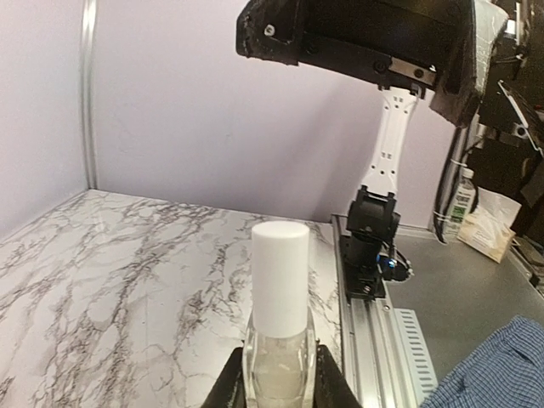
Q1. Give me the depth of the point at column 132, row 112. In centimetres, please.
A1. about 68cm

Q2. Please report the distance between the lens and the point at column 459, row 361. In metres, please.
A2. about 0.31m

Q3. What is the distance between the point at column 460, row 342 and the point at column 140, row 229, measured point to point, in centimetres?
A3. about 63cm

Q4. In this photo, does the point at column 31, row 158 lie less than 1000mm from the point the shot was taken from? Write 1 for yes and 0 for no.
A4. 1

